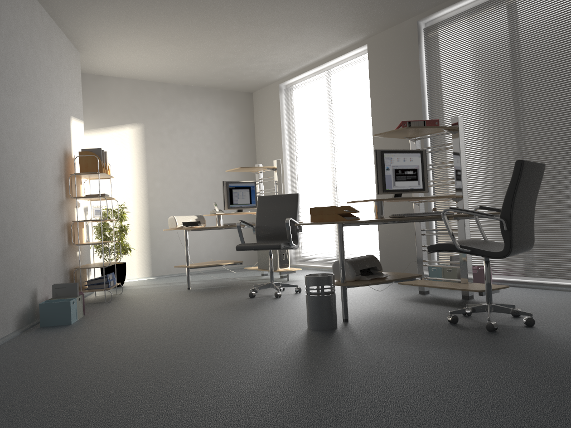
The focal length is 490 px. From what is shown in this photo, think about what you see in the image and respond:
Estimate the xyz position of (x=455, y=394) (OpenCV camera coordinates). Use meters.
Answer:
(0.71, 0.75, 2.06)

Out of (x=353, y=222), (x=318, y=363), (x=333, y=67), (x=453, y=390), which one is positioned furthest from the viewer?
(x=333, y=67)

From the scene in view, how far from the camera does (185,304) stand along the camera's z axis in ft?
15.8

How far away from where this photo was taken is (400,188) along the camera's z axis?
4185 mm

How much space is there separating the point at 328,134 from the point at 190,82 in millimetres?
2396

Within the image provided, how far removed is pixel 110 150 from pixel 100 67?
115 cm

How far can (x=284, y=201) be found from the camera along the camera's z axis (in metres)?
5.37

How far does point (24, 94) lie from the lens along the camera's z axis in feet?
14.0

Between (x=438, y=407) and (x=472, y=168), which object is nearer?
(x=438, y=407)

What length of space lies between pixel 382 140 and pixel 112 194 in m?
3.88

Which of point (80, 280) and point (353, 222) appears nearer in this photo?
point (353, 222)

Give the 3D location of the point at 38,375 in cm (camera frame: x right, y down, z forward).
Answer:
(-133, 87, 267)

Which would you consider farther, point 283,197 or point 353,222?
point 283,197

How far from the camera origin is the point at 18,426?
1977mm

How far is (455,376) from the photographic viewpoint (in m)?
2.28

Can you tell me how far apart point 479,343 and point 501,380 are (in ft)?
2.15

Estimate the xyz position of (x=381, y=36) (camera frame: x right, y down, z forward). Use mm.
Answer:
(1176, -2171, 6046)

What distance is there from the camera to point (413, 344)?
2.88m

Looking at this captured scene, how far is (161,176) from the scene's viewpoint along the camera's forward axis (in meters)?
7.55

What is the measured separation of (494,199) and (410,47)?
6.64 ft

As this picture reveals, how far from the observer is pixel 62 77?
540 cm

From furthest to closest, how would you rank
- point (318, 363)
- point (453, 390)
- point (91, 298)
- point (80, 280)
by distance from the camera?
1. point (91, 298)
2. point (80, 280)
3. point (318, 363)
4. point (453, 390)

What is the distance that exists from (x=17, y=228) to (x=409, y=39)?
4.51 m
